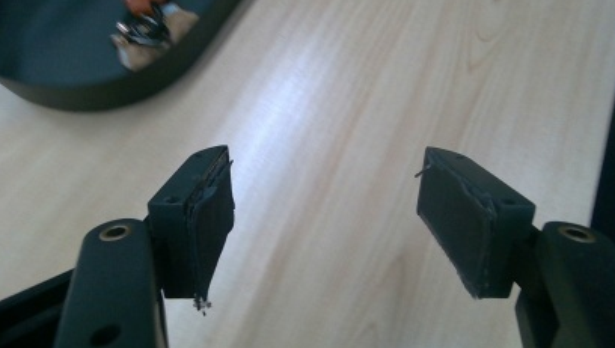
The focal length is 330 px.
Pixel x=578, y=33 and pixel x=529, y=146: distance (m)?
0.109 meters
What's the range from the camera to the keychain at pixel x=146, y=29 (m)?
0.206 meters
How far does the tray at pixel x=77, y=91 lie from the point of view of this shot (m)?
0.176 meters
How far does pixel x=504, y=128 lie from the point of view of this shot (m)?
0.216 meters
